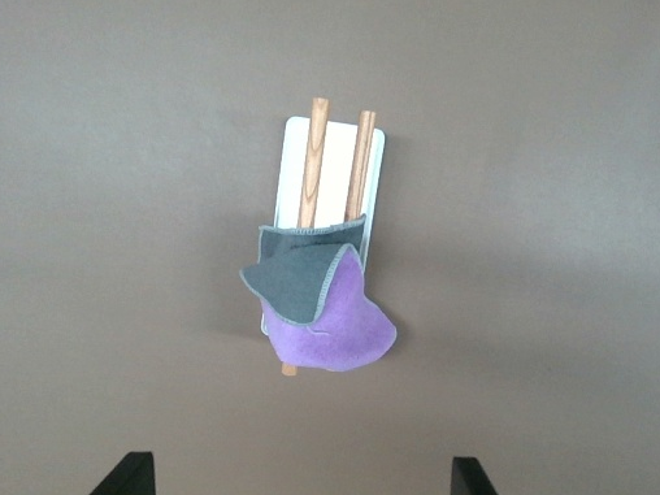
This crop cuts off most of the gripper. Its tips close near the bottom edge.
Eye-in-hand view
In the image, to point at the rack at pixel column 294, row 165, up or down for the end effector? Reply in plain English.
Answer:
To be aimed dead at the rack at pixel column 294, row 165, I should move in my camera view up.
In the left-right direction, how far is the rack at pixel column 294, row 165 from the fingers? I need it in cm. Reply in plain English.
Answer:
To be in line with the rack at pixel column 294, row 165, the fingertips should slide 3.6 centimetres left.
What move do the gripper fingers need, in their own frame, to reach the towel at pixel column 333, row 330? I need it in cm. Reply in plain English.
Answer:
For the jaws to reach the towel at pixel column 333, row 330, they need to travel 0.7 centimetres right, 0.3 centimetres up and 29.4 centimetres forward.
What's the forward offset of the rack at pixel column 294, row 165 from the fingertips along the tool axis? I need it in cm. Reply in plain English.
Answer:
Only counting the approach direction, the rack at pixel column 294, row 165 is forward of the fingertip plane by 39.3 centimetres.
